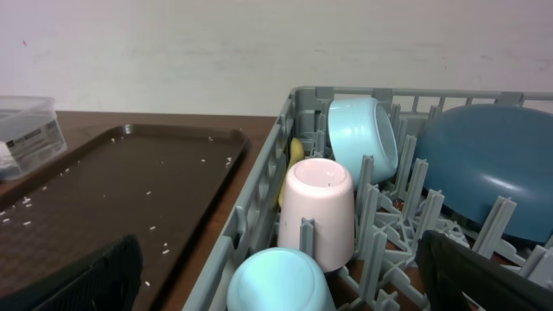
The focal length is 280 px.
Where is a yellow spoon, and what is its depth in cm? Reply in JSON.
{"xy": [296, 147], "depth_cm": 42.1}
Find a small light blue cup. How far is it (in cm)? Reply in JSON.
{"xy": [277, 282], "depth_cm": 15.5}
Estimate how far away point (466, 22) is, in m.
0.485
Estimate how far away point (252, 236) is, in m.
0.244
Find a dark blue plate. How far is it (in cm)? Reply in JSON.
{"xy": [485, 145], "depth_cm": 29.1}
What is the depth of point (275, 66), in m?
0.577
